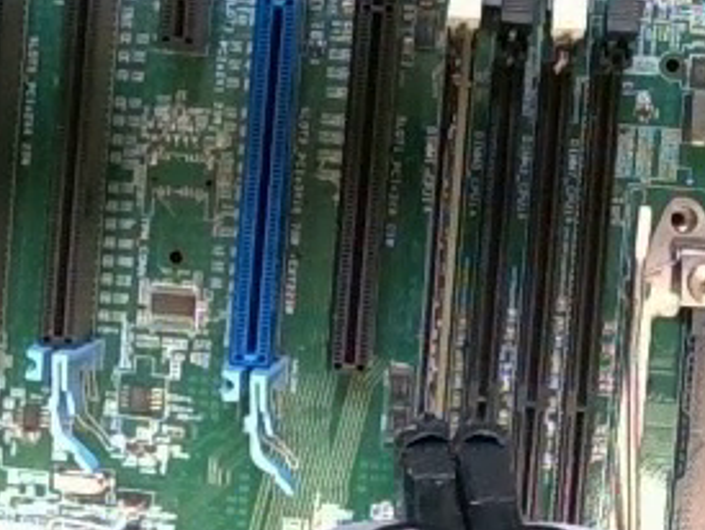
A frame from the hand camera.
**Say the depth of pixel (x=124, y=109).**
21.8 centimetres

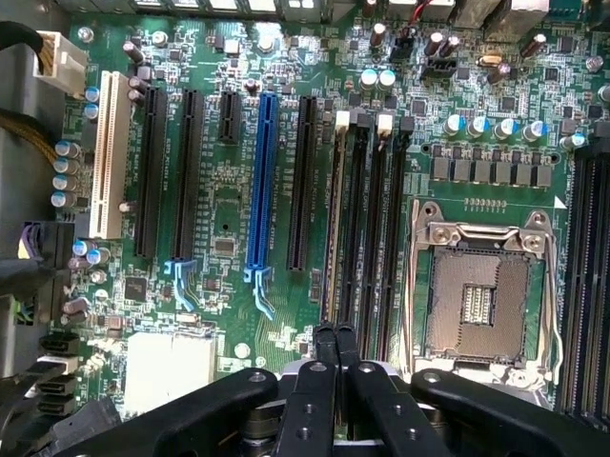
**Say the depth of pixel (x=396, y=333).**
19.5 centimetres

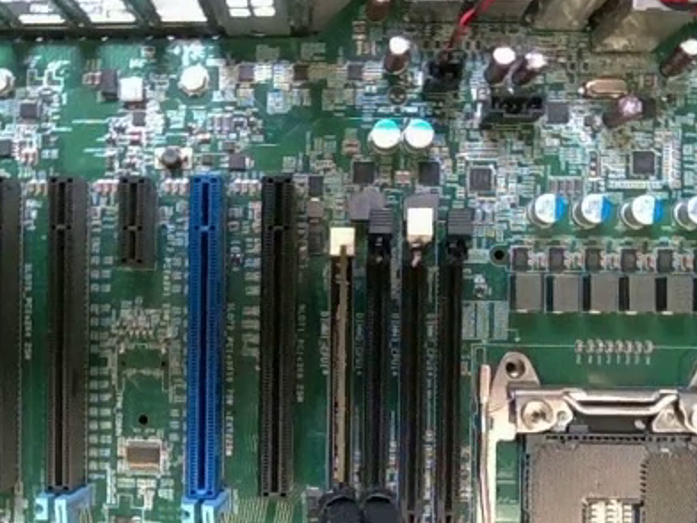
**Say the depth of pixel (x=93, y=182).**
20.4 centimetres

